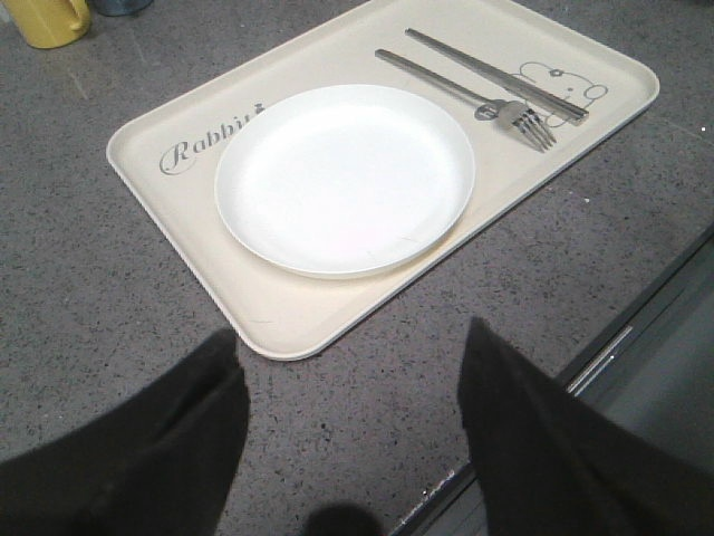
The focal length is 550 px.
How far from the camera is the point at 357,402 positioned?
11.95 inches

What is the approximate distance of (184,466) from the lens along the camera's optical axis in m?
0.082

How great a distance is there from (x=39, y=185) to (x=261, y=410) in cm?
27.0

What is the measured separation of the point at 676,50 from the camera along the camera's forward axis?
1.515ft

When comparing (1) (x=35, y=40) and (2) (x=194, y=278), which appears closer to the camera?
(2) (x=194, y=278)

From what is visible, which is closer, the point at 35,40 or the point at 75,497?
the point at 75,497

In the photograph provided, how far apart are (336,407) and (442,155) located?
0.197 metres

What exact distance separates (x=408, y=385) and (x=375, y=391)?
0.062ft

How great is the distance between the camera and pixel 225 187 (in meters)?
0.391

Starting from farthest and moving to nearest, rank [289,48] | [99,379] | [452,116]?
[289,48]
[452,116]
[99,379]

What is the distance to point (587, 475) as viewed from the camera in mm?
70

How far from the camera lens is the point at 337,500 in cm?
27.5

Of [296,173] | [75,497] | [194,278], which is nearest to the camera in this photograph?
[75,497]

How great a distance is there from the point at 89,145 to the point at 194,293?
0.190 m

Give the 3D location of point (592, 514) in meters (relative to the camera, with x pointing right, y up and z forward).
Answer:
(0.029, -0.033, 0.067)

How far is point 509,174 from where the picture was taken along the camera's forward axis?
15.44 inches

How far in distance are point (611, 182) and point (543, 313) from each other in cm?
12.1

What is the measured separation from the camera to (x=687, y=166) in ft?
1.267

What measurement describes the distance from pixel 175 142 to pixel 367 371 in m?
0.255

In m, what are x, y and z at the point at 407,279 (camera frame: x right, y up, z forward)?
(0.031, -0.023, 0.339)

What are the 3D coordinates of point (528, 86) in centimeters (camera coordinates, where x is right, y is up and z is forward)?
(13.8, 12.7, 44.7)

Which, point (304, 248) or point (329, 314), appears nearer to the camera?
point (329, 314)

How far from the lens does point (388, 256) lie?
354 millimetres
